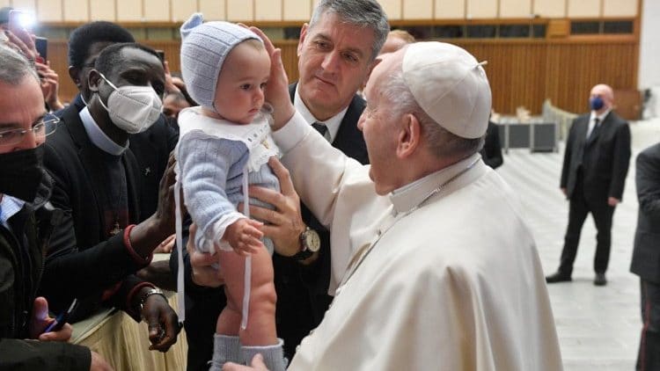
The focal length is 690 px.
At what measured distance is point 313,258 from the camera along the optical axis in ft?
7.70

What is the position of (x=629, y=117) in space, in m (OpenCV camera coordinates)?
(9.17, -2.09, 21.11)

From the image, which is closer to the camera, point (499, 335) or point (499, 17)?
point (499, 335)

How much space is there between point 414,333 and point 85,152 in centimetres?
149

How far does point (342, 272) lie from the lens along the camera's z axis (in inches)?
92.5

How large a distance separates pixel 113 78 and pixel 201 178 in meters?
1.19

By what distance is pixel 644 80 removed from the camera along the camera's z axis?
2227 centimetres

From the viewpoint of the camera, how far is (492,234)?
1797mm

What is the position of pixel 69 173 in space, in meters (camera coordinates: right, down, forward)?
(-0.93, -0.04, 2.46)

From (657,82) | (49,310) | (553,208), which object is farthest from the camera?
(657,82)

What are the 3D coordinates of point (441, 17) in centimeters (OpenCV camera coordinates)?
(359, -544, 2227)

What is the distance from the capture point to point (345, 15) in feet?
8.56

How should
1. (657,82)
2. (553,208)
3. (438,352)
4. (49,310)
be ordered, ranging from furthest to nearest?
1. (657,82)
2. (553,208)
3. (49,310)
4. (438,352)

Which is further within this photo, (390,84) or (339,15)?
(339,15)

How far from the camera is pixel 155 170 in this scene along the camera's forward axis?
3.41 m

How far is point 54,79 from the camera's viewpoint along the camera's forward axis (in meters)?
4.13

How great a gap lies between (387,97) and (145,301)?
120 centimetres

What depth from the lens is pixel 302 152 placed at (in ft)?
7.81

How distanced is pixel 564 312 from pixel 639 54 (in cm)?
1818

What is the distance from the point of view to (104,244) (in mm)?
2314

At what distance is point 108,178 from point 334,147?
2.88 ft

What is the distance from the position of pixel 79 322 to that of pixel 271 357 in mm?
797

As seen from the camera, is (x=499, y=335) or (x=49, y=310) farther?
(x=49, y=310)
